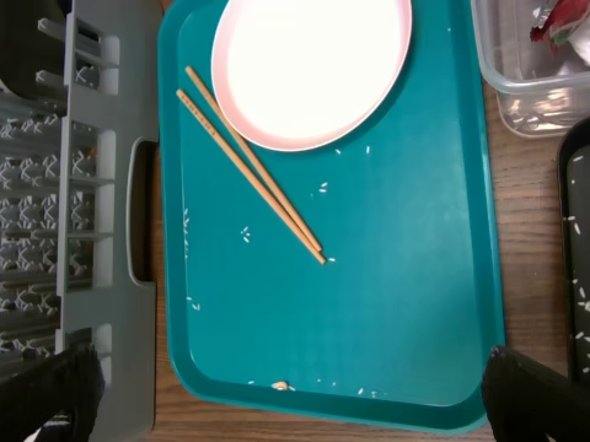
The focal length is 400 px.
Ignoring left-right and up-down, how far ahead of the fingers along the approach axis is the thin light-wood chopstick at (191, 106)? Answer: roughly 35 centimetres
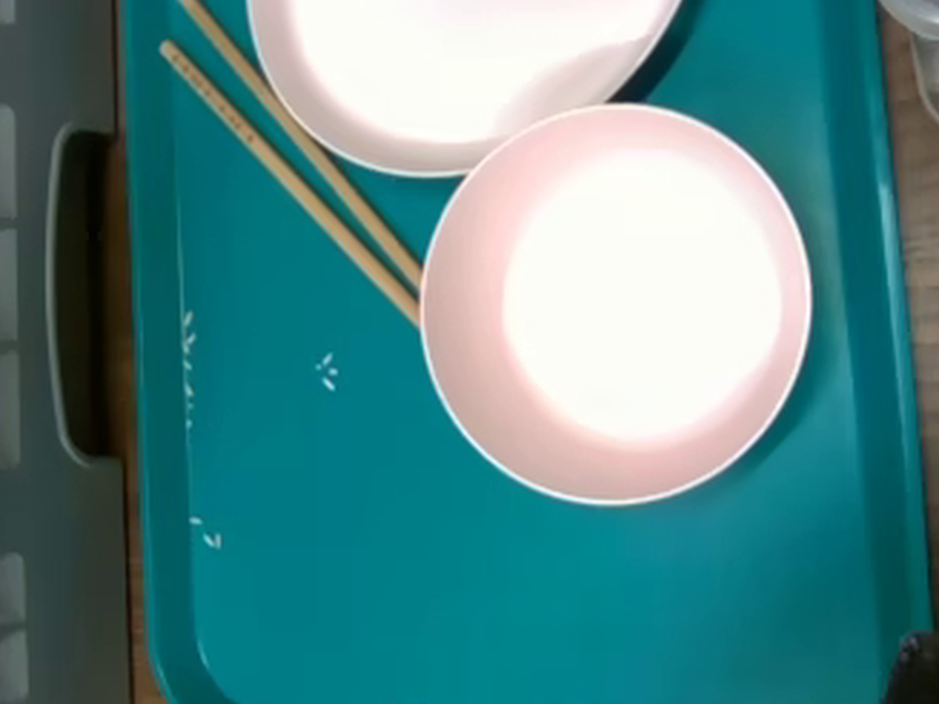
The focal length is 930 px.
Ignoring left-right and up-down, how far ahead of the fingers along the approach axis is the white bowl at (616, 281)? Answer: roughly 23 centimetres
